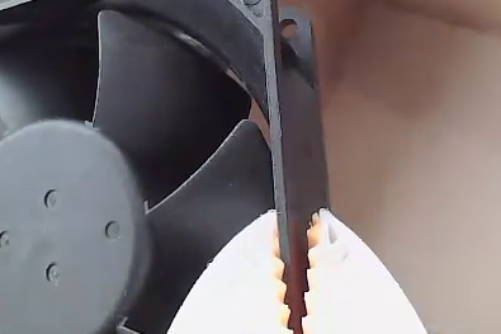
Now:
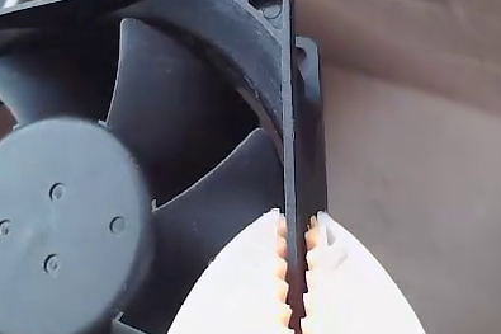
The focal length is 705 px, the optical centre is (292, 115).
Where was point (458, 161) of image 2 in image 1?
out of view
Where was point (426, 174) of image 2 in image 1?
out of view
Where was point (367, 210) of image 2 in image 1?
[486, 138]
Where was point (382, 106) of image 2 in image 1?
[497, 60]
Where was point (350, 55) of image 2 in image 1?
[474, 19]
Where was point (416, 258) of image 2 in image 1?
out of view
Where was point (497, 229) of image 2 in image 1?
out of view
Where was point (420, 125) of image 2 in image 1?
out of view
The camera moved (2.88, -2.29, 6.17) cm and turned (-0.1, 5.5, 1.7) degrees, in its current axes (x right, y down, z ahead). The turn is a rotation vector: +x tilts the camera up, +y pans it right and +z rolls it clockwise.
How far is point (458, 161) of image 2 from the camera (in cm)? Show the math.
In image 1: out of view, so can't triangulate
Depth by eye ≈ 21.4 cm
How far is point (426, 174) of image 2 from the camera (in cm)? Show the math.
In image 1: out of view, so can't triangulate
Depth by eye ≈ 21.6 cm
